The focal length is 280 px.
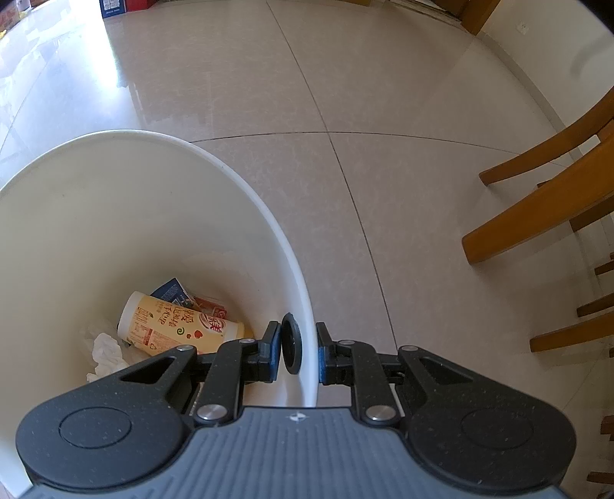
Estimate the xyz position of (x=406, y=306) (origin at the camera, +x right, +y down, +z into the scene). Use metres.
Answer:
(0.166, 0.069, 0.412)

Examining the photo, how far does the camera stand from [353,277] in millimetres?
409

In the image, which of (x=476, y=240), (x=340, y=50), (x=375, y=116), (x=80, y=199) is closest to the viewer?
(x=80, y=199)

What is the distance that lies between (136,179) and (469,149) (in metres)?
0.726

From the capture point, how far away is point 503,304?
1.507ft

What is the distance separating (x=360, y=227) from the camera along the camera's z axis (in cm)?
43.9

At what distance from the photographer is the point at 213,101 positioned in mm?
474

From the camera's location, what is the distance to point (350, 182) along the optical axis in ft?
1.526

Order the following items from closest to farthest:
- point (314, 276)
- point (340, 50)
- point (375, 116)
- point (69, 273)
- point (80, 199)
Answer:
point (80, 199) → point (69, 273) → point (314, 276) → point (375, 116) → point (340, 50)

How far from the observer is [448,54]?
32.31 inches

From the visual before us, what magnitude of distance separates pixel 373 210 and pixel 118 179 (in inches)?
15.41

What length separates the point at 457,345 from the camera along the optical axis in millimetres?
410

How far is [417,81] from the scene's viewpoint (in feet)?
2.132

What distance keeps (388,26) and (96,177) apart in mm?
1174

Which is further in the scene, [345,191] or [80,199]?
[345,191]

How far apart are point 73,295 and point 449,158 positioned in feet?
2.292

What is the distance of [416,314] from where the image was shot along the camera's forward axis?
16.18 inches

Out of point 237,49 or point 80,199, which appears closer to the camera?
point 80,199

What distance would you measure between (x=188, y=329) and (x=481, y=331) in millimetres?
474

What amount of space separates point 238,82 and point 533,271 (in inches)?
31.54

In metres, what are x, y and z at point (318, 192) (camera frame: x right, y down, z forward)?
(0.032, -0.109, 0.445)

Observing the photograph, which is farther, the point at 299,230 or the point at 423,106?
the point at 423,106

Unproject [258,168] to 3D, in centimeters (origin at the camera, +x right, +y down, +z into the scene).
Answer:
(-6.4, -14.8, 43.9)
